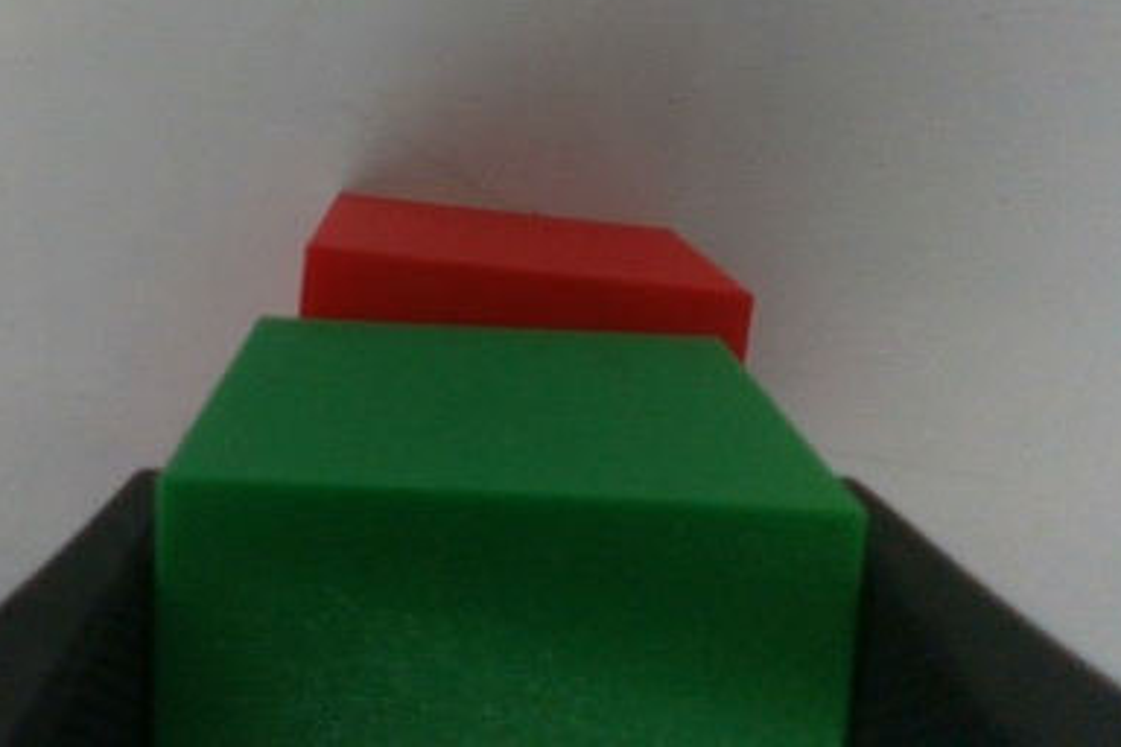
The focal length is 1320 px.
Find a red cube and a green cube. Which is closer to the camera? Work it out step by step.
Red cube: pixel (532, 266), depth ~ 15.9 cm
Green cube: pixel (506, 544), depth ~ 9.6 cm
Comparison: 9.6 < 15.9
Closer to the camera: green cube
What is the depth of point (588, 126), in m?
0.19
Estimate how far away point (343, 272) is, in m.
0.15
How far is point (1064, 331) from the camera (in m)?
0.20
